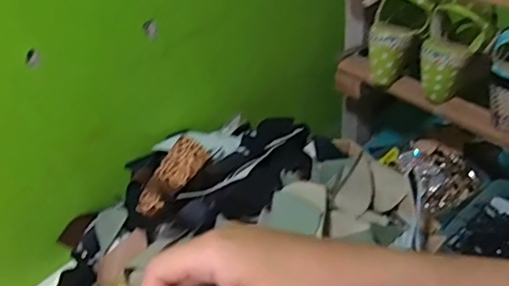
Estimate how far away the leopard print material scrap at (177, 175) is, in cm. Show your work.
Edge pixels: (199, 142), (141, 214)
True size ≈ 12.1 cm
Size in the image = √((199 − 141)² + (214 − 142)²) = 92 px
Focal length ≈ 540 px
Depth = focal length × true size ÷ size in the image = 540 × 12.1 ÷ 92 = 71.0 cm
